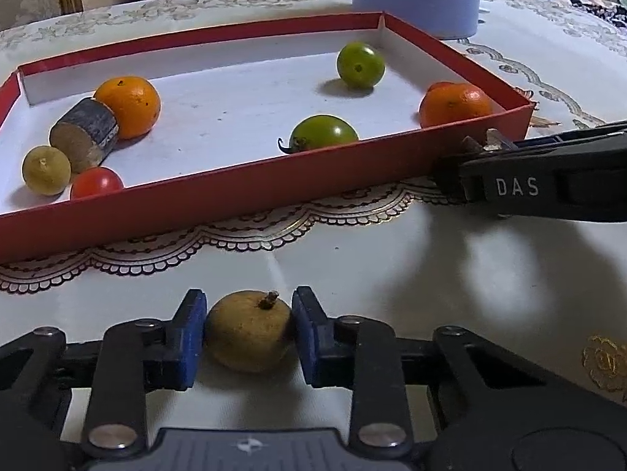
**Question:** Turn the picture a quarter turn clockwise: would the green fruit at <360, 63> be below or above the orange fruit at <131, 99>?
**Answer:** below

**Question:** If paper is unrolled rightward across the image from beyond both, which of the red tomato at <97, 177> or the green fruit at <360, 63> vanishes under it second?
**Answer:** the green fruit

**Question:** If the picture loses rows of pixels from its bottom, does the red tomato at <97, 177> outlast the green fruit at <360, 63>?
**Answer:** no

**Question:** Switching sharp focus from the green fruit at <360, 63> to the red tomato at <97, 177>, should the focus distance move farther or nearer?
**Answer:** nearer

